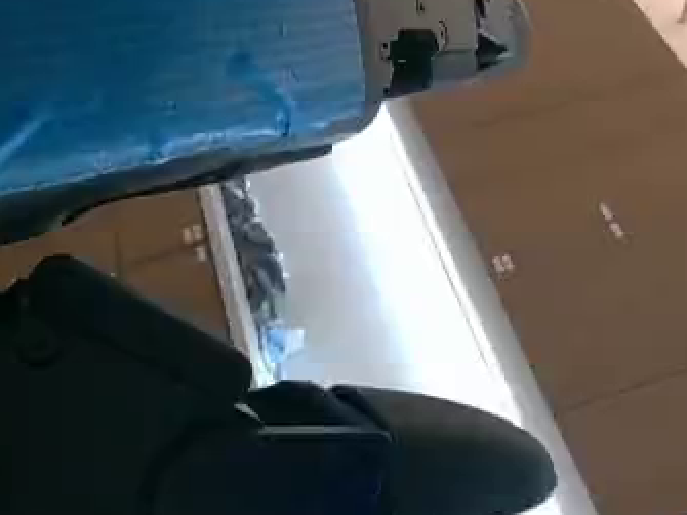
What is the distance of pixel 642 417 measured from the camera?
1.73 m

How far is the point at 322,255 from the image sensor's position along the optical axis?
7.070ft

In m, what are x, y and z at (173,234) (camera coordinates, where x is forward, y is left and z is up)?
(2.167, 0.448, 0.058)

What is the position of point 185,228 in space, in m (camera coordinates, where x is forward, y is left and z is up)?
(2.174, 0.417, 0.074)

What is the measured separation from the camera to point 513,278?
1.98 metres

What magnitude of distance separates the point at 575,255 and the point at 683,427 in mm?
494

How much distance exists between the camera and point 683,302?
1.85m

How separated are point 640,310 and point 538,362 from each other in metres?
0.28

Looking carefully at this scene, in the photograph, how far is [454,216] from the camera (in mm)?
2099

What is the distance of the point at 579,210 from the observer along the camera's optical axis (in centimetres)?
203.4

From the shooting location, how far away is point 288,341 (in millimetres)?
2035

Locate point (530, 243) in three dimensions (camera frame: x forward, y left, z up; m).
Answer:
(2.016, -0.472, 0.035)

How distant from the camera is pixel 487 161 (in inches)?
85.23

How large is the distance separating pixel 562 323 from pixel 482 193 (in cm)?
42.4

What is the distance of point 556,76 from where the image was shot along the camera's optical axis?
227.9 centimetres

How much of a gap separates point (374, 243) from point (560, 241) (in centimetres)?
48.7

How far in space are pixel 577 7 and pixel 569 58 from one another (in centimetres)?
21.6

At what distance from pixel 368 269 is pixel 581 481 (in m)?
0.77
